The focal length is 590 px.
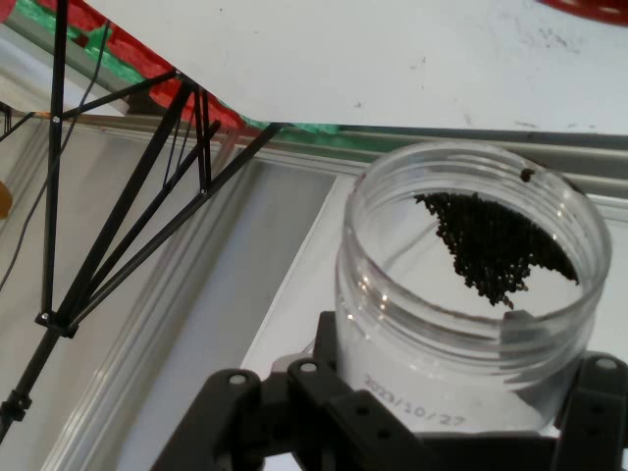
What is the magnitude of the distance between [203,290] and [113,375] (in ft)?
0.733

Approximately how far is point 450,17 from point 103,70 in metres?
1.037

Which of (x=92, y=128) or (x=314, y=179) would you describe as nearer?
(x=314, y=179)

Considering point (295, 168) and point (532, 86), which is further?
point (295, 168)

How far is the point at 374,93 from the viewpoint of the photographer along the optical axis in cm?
56.4

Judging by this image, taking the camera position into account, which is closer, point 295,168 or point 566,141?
point 566,141

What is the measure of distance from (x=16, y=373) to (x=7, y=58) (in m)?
0.836

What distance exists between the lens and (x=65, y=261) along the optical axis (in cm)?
176.7

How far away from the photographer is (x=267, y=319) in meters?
0.979

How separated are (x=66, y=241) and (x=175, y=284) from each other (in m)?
0.823

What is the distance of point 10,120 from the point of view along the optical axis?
2.934m

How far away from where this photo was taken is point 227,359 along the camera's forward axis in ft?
3.300

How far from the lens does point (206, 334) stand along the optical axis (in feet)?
3.551

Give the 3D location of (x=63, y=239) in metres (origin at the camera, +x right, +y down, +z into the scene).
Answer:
(-0.782, 0.013, 1.863)

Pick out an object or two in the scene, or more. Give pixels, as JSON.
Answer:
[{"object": "jar", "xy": [471, 294]}]

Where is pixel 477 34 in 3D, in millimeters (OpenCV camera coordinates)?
(107, -133, 394)

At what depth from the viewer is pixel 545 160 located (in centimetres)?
62.2

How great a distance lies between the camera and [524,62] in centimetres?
39.8
